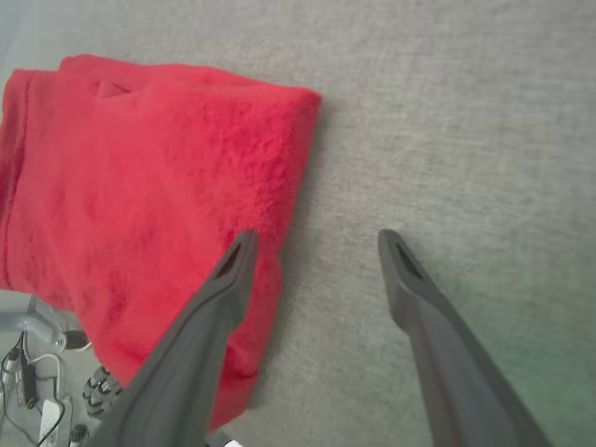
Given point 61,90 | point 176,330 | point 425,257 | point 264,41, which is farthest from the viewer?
point 61,90

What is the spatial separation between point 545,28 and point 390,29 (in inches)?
2.06

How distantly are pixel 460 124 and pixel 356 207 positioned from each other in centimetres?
4.5

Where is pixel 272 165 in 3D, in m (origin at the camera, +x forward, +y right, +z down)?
(0.116, -0.009, -0.022)

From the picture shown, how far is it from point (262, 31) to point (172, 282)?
128 millimetres

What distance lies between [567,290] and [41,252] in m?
0.244

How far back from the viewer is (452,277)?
97 millimetres

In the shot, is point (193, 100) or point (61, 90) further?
point (61, 90)

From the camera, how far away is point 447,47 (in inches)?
4.08

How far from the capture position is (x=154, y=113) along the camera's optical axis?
12.9 cm

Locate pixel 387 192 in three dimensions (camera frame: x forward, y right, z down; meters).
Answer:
(0.110, 0.033, -0.012)

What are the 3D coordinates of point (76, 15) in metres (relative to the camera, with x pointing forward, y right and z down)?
(0.289, -0.213, -0.200)

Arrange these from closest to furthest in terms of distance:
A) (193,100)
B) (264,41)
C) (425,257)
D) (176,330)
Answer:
(176,330)
(425,257)
(193,100)
(264,41)

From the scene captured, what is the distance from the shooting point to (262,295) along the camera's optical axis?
121mm

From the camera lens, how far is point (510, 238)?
0.089 metres

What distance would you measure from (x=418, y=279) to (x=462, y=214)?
1.24 inches

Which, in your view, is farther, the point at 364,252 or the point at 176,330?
the point at 364,252

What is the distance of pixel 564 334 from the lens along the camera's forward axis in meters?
0.081

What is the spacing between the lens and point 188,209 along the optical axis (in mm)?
126

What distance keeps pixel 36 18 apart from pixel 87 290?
42.1 cm

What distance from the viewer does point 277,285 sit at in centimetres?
12.5

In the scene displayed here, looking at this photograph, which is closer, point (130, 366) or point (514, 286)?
point (514, 286)

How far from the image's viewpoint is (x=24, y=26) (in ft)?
1.280
